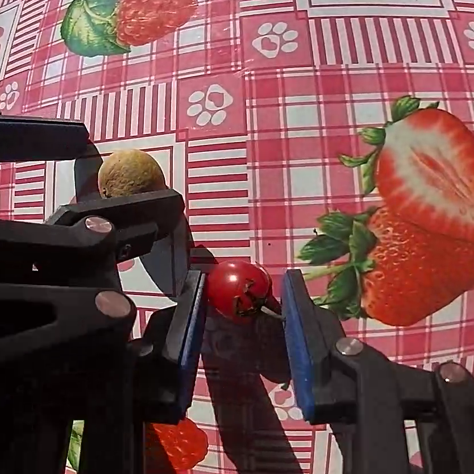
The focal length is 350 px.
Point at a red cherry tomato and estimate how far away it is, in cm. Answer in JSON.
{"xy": [238, 289], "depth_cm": 11.2}
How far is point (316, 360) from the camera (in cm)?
7.5
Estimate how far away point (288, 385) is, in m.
0.124
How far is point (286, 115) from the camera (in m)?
0.137
